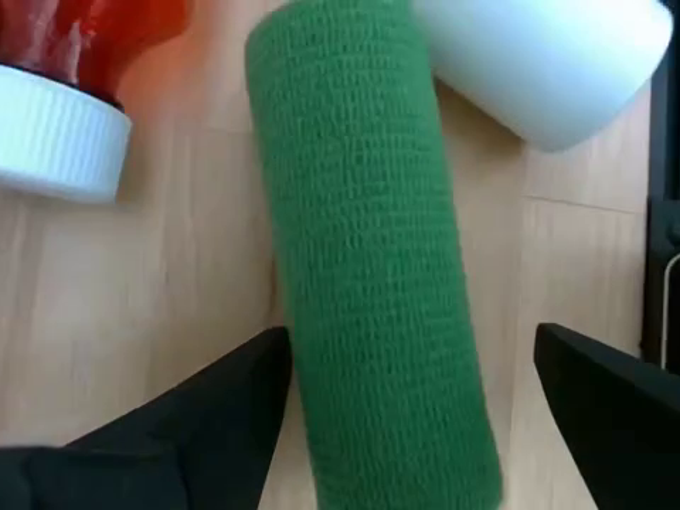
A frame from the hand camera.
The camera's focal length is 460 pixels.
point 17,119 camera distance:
7 centimetres
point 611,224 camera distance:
12 centimetres
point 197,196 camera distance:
10 centimetres
